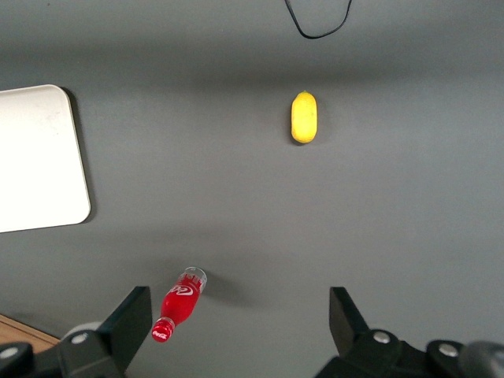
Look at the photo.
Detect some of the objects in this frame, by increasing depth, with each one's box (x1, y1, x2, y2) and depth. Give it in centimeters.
red soda bottle: [151, 267, 207, 343], 48.7 cm
yellow oblong object: [291, 91, 317, 143], 51.2 cm

